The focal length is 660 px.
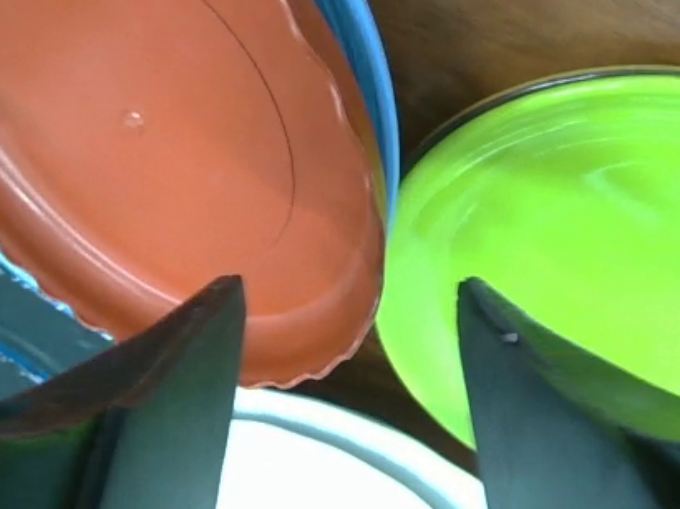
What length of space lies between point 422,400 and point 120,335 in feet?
0.368

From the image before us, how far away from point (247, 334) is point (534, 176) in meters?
0.102

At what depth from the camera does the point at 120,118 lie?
0.195 meters

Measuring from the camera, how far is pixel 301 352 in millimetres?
195

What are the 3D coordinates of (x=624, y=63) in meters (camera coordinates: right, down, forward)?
(0.071, -0.048, 0.159)

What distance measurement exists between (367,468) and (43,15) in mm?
174

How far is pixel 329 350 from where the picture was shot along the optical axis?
0.184 metres

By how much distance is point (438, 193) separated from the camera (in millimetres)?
185

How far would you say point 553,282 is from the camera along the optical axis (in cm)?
19.8

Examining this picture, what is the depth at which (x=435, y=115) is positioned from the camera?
0.186 metres

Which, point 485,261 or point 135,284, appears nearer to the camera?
point 485,261

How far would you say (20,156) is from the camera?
0.742 feet

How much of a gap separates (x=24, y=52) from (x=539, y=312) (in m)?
0.178

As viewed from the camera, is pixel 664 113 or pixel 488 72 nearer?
pixel 664 113

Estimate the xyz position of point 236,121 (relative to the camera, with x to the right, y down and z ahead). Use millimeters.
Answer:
(-28, -36, 175)

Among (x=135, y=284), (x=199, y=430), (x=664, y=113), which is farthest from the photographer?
(x=135, y=284)

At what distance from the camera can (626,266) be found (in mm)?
186

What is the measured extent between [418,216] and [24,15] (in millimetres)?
129

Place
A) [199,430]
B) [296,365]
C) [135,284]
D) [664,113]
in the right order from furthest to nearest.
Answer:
[135,284], [296,365], [664,113], [199,430]

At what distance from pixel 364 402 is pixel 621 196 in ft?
0.470

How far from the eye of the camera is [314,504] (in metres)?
0.260

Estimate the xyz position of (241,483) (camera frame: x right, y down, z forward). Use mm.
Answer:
(-39, 91, 268)

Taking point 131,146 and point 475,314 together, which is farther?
point 131,146
